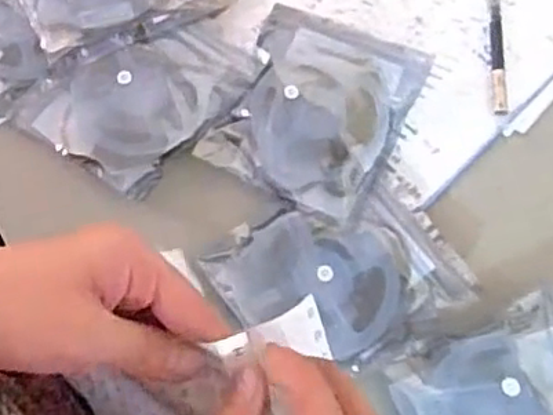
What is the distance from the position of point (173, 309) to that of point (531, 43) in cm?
39.3

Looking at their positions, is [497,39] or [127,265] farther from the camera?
[497,39]

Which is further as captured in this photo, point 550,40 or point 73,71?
point 550,40

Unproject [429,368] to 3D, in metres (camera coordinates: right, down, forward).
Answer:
(0.096, 0.100, 0.525)

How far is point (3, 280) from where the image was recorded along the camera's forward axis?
0.319m

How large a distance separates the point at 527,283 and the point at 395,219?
96 mm

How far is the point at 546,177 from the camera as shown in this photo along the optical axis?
58.8cm

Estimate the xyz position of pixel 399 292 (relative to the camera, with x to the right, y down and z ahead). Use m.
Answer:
(0.080, 0.054, 0.536)

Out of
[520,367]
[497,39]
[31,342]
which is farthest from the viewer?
[497,39]

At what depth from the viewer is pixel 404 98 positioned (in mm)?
575

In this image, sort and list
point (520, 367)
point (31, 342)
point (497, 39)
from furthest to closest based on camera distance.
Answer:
point (497, 39) → point (520, 367) → point (31, 342)

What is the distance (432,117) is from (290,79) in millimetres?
110

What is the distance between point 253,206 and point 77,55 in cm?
16.8

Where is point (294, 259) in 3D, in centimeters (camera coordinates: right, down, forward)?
(1.1, 3.4, 53.7)

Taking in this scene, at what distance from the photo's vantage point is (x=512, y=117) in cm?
58.9

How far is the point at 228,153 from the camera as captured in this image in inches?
21.63

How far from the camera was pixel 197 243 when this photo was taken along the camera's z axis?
1.759ft

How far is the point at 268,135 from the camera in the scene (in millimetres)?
555

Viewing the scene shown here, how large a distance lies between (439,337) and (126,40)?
0.299 m

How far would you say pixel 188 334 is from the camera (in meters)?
0.355

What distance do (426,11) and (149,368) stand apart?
1.253ft

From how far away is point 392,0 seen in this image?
0.608m

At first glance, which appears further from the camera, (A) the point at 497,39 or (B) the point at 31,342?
(A) the point at 497,39
